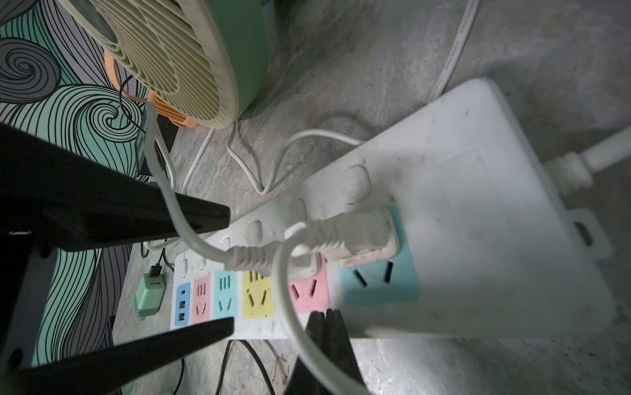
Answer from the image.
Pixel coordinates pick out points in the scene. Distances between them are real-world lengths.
**Question:** Let me check the distance from the spot at pixel (567, 261) to the spot at pixel (554, 246).
**Answer:** About 0.4 centimeters apart.

**Question:** Let me check the distance from the spot at pixel (311, 379) to the spot at pixel (427, 244).
**Answer:** About 5.9 centimeters apart.

**Question:** Let me check the distance from the spot at pixel (293, 169) to the spot at pixel (422, 263).
**Answer:** About 12.9 centimeters apart.

**Question:** how about the spot at pixel (427, 244), is it farther than 18 centimeters from the camera
(yes/no)
**Answer:** No

**Question:** 10 centimeters: is the spot at pixel (293, 169) farther than that from the camera? (yes/no)
**Answer:** Yes

**Question:** checking depth order, the spot at pixel (554, 246) or the spot at pixel (401, 348) nearer the camera?
**Answer:** Should be the spot at pixel (554, 246).

